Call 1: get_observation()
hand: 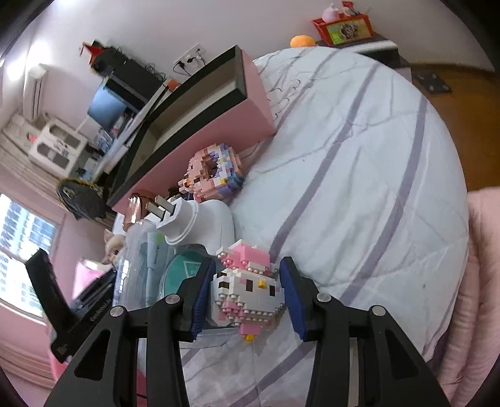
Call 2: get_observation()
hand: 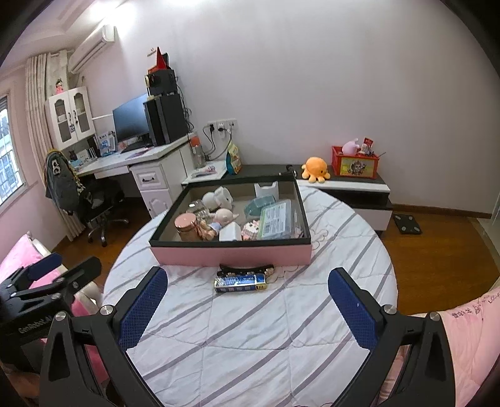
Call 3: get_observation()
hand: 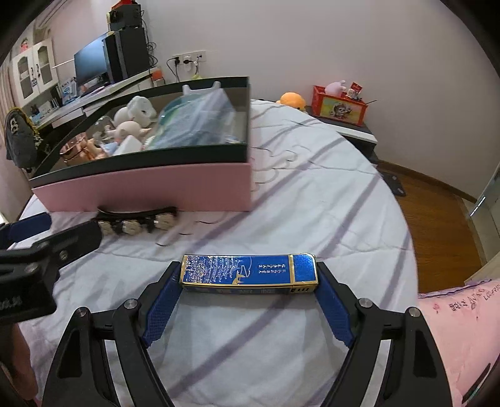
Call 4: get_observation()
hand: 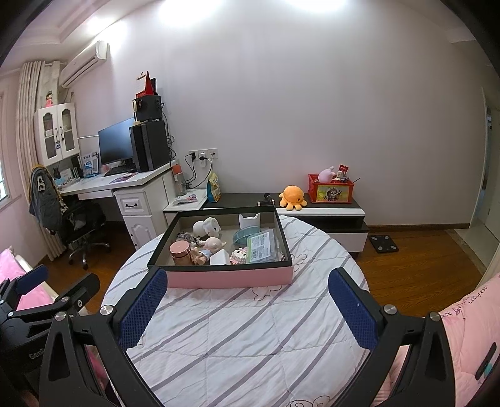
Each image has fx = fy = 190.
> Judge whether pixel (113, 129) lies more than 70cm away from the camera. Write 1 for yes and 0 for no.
1
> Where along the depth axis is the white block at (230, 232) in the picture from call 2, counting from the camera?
34.2cm
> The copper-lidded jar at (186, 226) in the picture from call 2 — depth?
34.5cm
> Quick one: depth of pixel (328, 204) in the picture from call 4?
131.7cm
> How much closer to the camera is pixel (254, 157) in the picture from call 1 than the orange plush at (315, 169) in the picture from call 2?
98.0cm
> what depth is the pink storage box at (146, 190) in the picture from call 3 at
13.5cm
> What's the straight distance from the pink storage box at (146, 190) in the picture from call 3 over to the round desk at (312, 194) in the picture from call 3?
13.8cm
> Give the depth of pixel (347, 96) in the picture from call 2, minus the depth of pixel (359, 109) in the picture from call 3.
17.4cm
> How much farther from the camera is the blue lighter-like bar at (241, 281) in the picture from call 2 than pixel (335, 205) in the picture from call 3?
12.9cm
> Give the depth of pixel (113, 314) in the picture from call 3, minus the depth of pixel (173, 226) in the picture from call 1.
-5.9cm
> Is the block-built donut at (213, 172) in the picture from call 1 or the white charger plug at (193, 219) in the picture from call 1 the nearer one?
The white charger plug
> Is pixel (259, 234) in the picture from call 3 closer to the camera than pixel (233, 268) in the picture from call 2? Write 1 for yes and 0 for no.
1
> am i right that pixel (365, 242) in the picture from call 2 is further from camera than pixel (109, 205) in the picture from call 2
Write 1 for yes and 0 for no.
0
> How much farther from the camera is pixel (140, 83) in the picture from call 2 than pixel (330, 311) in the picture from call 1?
122.6cm
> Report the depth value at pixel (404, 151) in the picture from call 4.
123.8cm
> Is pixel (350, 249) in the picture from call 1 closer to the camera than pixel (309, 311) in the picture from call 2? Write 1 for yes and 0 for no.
1
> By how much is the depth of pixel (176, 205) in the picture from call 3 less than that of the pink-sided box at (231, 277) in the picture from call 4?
18.7cm
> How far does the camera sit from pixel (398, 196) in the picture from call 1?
8.7cm
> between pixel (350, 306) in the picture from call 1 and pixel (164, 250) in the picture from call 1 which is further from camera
Pixel (164, 250) in the picture from call 1
